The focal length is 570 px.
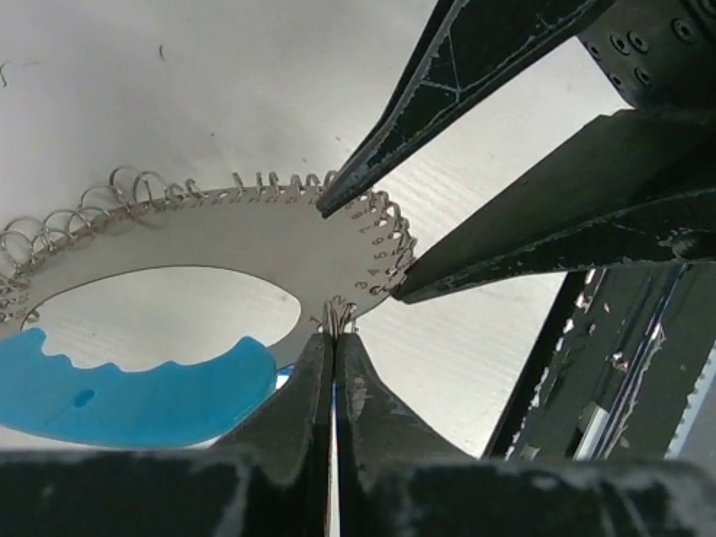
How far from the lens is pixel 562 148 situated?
0.147 meters

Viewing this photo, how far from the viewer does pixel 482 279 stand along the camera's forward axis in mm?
136

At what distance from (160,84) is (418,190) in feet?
0.455

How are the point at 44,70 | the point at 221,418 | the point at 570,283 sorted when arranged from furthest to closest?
the point at 570,283, the point at 44,70, the point at 221,418

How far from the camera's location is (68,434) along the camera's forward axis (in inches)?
6.12

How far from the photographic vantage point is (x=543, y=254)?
0.122 m

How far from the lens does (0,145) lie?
9.42 inches

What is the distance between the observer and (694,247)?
3.99 inches

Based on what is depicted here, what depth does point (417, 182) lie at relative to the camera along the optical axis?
0.303 metres

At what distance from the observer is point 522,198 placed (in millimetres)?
140

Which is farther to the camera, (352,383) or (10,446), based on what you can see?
(10,446)

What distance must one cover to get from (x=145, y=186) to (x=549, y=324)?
0.240m

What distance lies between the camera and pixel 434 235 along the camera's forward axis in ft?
1.018

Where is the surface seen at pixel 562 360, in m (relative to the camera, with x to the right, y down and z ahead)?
(0.124, 0.056, 0.346)

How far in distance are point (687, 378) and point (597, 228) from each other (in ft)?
1.067

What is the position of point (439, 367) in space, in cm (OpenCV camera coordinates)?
(4.6, 5.6, 32.1)

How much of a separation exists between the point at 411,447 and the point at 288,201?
130 millimetres

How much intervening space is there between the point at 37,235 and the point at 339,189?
175mm

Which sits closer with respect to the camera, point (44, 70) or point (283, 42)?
point (44, 70)

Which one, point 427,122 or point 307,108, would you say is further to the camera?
point 307,108

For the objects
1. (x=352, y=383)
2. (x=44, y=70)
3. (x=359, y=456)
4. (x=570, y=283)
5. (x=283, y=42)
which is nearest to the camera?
(x=359, y=456)

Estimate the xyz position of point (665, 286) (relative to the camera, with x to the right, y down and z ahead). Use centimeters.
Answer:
(19.5, 1.1, 36.2)

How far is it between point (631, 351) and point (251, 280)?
24.3cm
